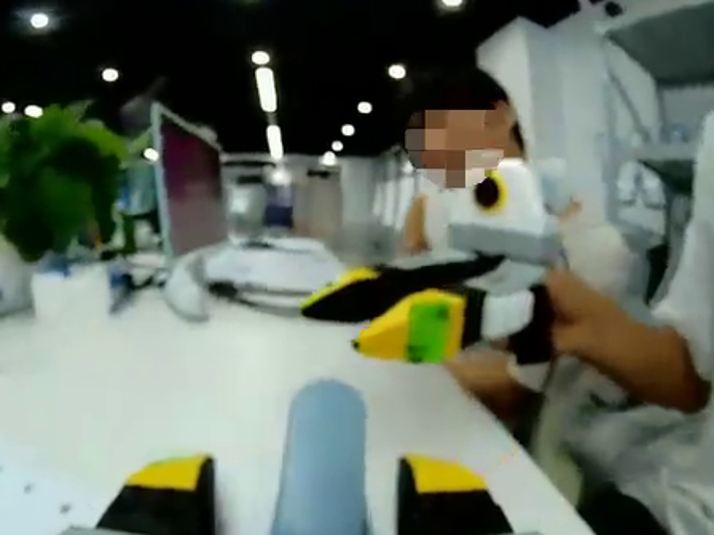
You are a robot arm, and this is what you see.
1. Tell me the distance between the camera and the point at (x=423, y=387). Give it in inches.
Around 8.5 inches
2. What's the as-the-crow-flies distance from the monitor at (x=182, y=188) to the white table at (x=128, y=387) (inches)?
Around 14.8 inches
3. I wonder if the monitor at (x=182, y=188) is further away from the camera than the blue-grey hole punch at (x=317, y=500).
Yes
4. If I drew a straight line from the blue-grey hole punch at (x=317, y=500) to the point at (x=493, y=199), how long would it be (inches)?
Around 8.0 inches
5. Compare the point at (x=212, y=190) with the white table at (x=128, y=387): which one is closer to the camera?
The white table at (x=128, y=387)
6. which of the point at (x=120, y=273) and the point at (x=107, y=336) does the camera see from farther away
The point at (x=120, y=273)
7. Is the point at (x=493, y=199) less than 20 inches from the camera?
Yes
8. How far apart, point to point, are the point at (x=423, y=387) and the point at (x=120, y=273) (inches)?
Around 14.2 inches
